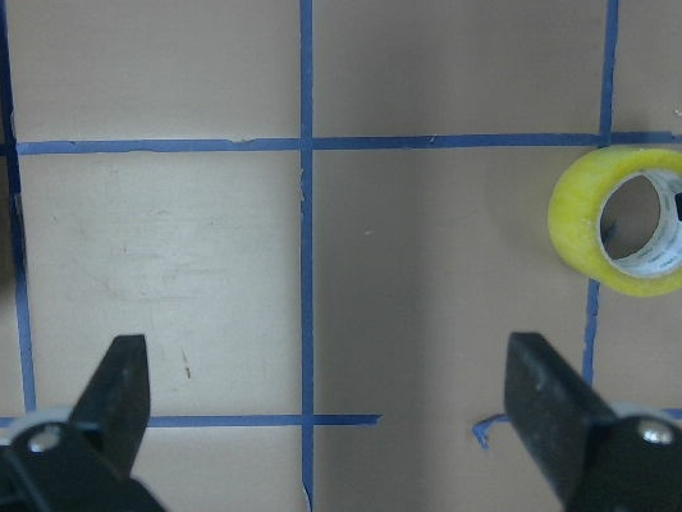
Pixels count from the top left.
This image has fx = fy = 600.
How far from the tips of my gripper is the tape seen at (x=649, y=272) in cm? Round it.
Answer: ~40 centimetres
